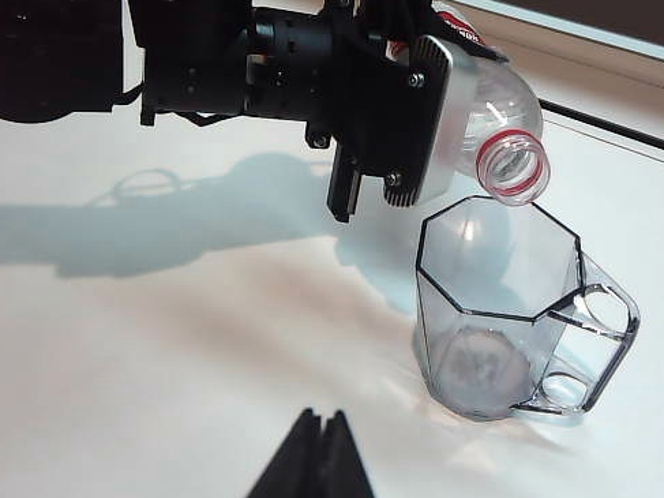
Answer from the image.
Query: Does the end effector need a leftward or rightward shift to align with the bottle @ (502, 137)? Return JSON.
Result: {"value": "right"}
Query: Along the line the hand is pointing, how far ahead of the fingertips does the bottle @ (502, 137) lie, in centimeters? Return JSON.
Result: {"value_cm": 18.5}
